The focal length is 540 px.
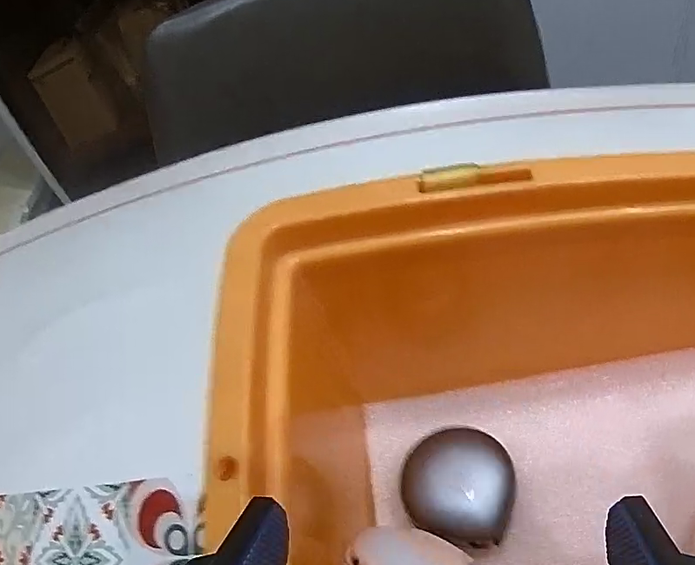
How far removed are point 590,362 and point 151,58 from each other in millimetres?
452

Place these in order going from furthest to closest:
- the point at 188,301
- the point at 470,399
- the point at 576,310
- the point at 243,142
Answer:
the point at 243,142, the point at 188,301, the point at 470,399, the point at 576,310

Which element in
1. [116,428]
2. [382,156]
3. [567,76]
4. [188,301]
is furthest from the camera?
[567,76]

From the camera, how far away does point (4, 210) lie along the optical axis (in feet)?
3.47

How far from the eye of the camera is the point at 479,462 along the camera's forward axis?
8.75 inches

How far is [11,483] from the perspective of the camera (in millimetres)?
325

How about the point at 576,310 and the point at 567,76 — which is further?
the point at 567,76

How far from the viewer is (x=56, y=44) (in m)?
0.92

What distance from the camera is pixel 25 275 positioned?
18.10 inches

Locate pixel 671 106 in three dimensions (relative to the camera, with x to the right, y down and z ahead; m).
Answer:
(0.279, -0.171, 0.401)

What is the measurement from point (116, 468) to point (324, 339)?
0.634ft

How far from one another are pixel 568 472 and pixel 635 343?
7.5 cm

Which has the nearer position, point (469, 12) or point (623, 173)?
point (623, 173)

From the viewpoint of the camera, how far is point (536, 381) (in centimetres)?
26.5

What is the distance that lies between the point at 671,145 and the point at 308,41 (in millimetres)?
329

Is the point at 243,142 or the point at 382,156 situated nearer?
the point at 382,156

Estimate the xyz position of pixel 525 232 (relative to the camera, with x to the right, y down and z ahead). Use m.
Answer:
(0.062, -0.019, 0.181)

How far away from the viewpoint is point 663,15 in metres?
0.72

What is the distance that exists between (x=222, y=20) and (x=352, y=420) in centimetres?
38.8

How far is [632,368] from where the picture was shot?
255 mm

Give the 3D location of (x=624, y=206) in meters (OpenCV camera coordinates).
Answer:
(0.098, -0.030, 0.174)

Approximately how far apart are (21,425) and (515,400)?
36.2 cm

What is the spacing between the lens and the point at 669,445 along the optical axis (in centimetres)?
22.7
